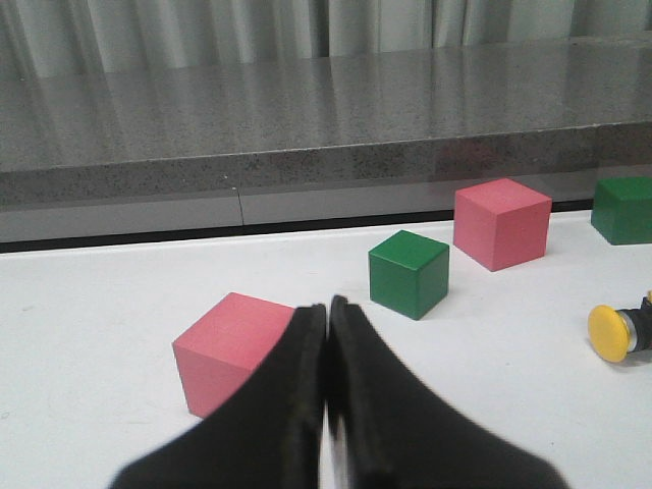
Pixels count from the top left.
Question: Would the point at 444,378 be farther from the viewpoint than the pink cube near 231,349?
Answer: Yes

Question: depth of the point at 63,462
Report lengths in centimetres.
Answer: Its depth is about 31.0 cm.

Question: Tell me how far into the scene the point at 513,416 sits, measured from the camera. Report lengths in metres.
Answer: Depth: 0.318 m.

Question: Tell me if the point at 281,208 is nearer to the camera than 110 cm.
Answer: Yes

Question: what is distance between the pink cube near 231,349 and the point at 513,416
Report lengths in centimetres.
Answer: About 18.2 cm, straight-line.

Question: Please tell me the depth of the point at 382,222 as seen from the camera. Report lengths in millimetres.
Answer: About 571 mm from the camera.

